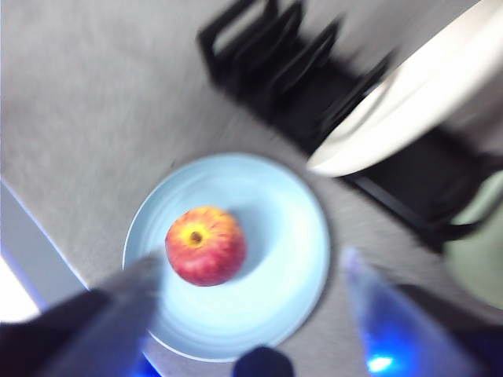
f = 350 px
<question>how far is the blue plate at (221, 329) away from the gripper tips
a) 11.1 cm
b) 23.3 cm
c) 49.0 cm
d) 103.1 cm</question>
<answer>b) 23.3 cm</answer>
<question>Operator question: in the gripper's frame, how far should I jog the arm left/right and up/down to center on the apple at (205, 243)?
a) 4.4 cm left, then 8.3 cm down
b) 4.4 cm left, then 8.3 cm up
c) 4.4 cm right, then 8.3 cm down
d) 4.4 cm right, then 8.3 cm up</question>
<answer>a) 4.4 cm left, then 8.3 cm down</answer>
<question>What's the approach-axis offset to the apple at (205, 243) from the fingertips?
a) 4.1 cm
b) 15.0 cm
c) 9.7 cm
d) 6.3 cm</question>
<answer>b) 15.0 cm</answer>
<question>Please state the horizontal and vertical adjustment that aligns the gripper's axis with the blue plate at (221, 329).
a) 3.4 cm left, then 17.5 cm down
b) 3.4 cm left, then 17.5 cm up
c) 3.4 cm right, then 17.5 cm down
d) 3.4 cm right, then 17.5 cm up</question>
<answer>a) 3.4 cm left, then 17.5 cm down</answer>
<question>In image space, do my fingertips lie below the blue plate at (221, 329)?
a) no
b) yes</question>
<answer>a) no</answer>
